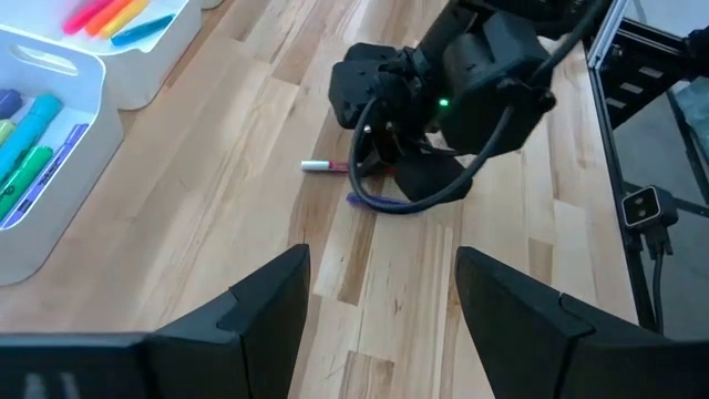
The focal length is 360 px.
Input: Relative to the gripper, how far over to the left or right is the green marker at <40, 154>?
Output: 11.6 inches to the left, roughly.
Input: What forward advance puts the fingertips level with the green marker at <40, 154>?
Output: The green marker at <40, 154> is 8.5 inches ahead.
